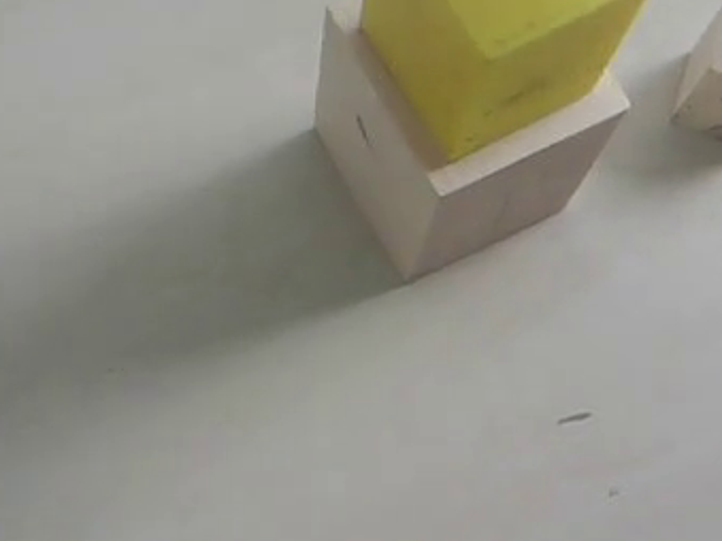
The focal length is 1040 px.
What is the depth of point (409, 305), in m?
0.421
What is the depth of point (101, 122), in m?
0.432
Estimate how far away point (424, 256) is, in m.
0.398
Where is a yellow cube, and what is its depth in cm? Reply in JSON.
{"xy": [495, 22], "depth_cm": 29.7}
